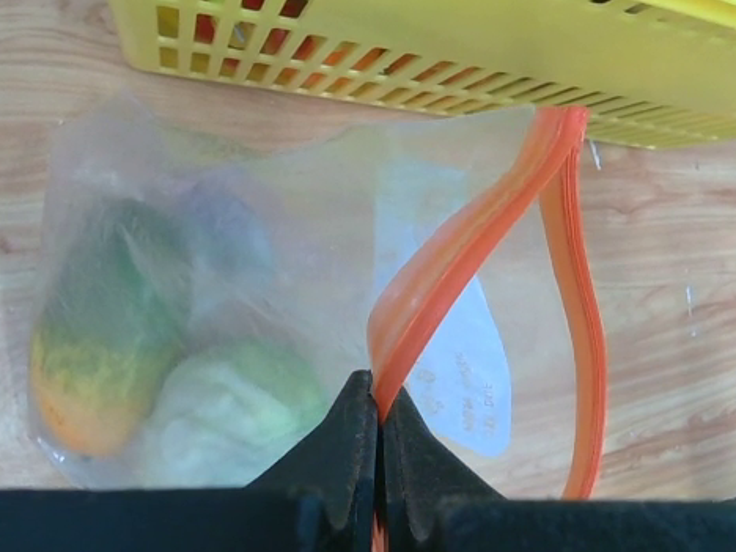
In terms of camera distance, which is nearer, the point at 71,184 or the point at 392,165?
the point at 71,184

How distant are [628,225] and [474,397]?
0.184 m

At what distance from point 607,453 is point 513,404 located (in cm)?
9.7

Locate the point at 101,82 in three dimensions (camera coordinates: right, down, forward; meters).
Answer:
(-0.140, -0.101, 0.331)

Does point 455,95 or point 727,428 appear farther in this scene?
point 727,428

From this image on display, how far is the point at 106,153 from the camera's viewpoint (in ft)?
1.079

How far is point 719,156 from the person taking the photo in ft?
1.668

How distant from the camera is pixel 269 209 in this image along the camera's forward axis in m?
0.359

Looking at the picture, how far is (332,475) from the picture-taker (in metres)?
0.085

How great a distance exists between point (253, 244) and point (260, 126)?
0.226ft

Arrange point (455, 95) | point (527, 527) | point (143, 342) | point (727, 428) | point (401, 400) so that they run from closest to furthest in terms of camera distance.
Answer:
point (527, 527), point (401, 400), point (143, 342), point (455, 95), point (727, 428)

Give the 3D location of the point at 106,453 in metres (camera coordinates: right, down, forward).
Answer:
(-0.136, 0.093, 0.316)

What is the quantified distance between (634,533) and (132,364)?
31.0cm

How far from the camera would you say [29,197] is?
0.315 meters

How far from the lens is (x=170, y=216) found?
334 mm

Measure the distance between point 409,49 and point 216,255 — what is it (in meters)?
0.150

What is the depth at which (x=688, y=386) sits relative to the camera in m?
0.485

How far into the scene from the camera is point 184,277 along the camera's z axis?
33.1 centimetres

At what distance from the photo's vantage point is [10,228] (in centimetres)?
31.1

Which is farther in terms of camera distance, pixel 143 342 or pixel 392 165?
pixel 392 165

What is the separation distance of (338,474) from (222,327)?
0.837 feet

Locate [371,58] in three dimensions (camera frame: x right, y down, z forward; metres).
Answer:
(0.002, -0.100, 0.291)

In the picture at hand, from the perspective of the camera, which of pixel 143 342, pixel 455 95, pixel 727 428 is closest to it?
pixel 143 342
